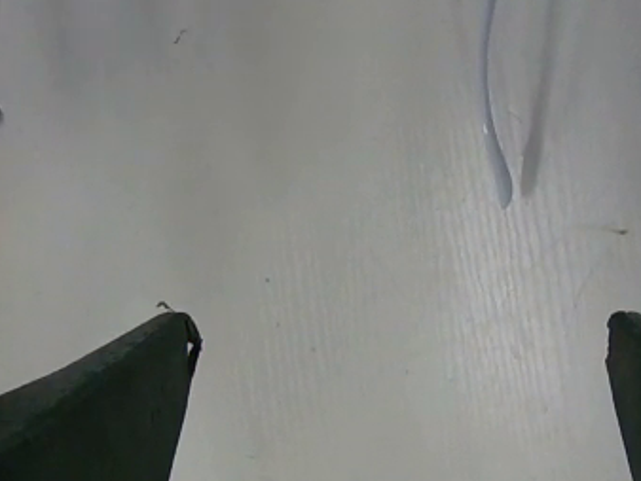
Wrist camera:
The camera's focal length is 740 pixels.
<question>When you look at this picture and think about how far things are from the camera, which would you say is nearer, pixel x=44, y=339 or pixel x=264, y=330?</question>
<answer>Pixel x=264, y=330</answer>
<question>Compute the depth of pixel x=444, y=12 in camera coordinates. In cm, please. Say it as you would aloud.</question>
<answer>Twenty-seven centimetres</answer>
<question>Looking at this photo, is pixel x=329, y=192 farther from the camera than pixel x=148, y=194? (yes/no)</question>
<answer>No</answer>
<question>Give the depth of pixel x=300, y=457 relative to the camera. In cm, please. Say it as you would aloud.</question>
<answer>Thirty-four centimetres</answer>
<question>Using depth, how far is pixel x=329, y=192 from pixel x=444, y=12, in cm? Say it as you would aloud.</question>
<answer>Nine centimetres</answer>
